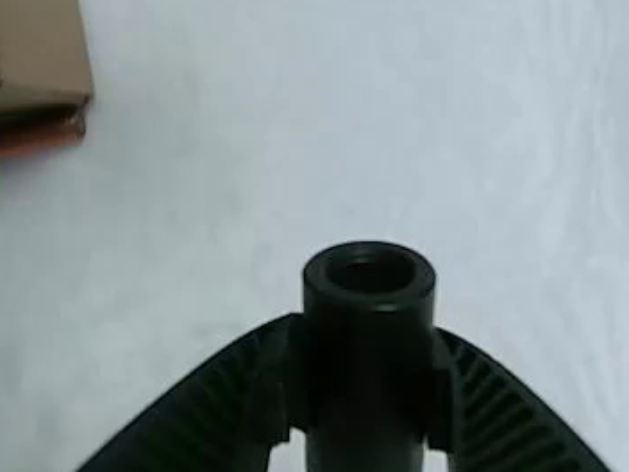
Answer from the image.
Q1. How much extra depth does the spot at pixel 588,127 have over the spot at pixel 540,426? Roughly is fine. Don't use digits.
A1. one hundred nineteen millimetres

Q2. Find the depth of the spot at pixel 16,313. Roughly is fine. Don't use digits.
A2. two hundred fifty-eight millimetres

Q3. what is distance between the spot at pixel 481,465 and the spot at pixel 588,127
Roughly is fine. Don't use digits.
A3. one hundred fifty-three millimetres

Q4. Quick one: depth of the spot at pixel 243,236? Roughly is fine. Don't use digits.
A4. two hundred forty-five millimetres

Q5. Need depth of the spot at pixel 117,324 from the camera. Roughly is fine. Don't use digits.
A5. two hundred fifty-four millimetres

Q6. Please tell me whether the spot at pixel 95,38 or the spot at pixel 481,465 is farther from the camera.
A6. the spot at pixel 95,38

